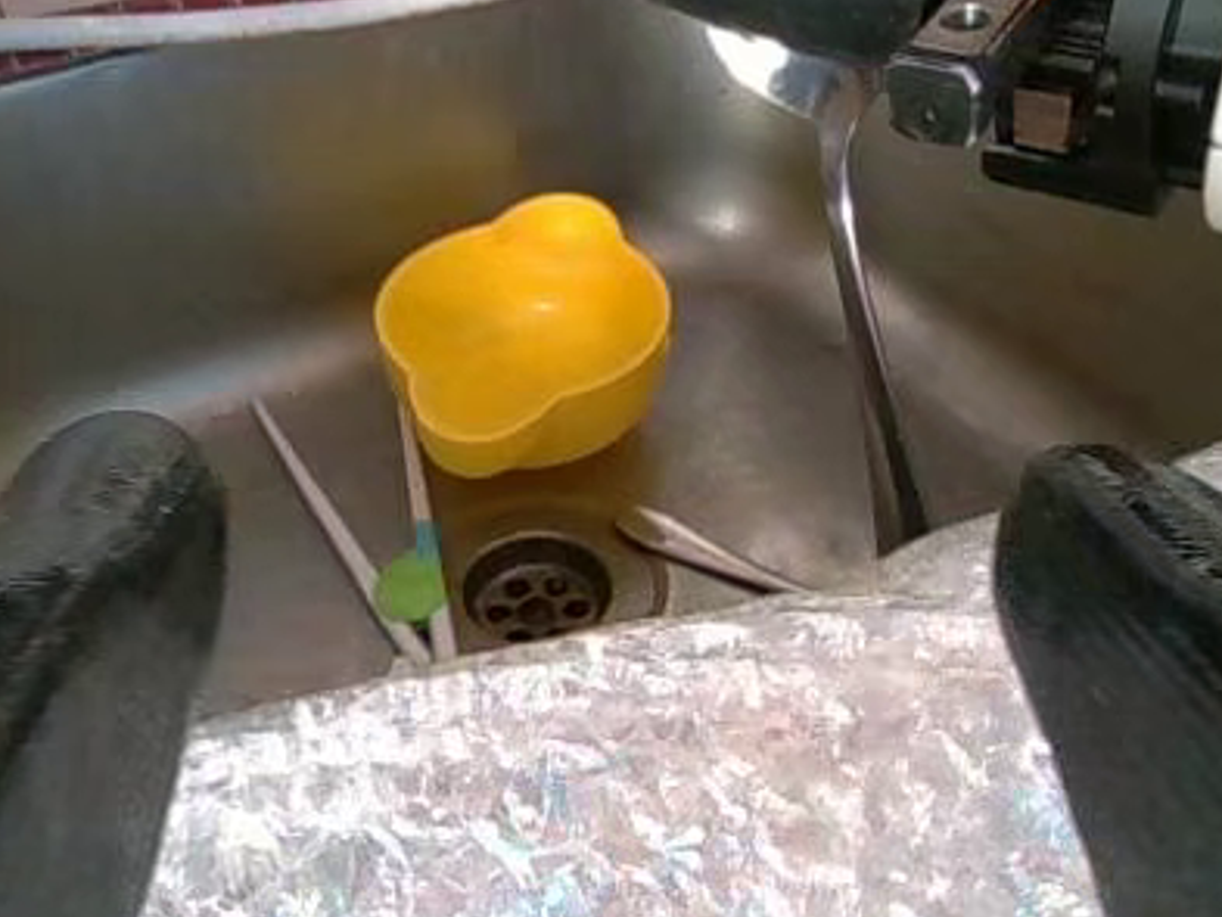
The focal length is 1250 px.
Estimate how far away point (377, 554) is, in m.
0.440
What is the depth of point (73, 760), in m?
0.069
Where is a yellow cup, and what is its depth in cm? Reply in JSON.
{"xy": [523, 327], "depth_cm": 47.1}
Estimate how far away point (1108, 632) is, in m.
0.085
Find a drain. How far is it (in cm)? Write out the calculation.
Position in the image: (533, 585)
Edges: (466, 602), (607, 567)
Span in pixels = sqrt((607 - 466)^2 + (602 - 567)^2) = 145 px
Physical span: about 5.1 cm
Distance = focal length * physical span / span in pixels = 1250 * 5.1 / 145 = 44.0 cm
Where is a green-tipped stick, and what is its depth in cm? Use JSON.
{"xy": [424, 539], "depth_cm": 44.0}
